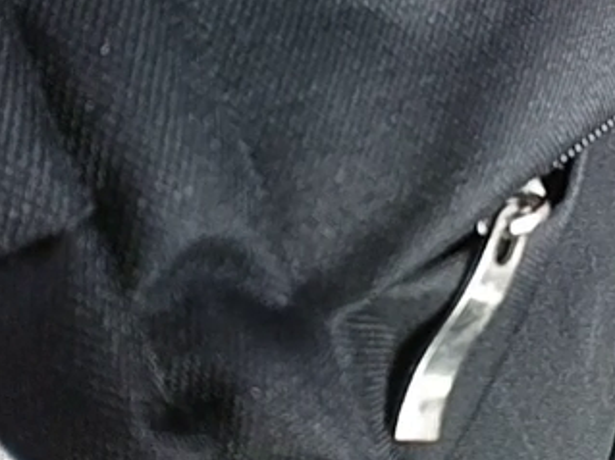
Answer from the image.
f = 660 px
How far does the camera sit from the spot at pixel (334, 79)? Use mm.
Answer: around 120 mm
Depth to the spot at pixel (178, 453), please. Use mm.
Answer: around 92 mm
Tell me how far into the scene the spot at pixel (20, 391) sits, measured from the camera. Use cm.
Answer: around 8.9 cm
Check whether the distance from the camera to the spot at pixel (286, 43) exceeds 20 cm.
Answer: nope
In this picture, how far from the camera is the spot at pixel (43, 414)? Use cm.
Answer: around 8.9 cm
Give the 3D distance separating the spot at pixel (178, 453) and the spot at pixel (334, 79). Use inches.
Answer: around 2.8 in
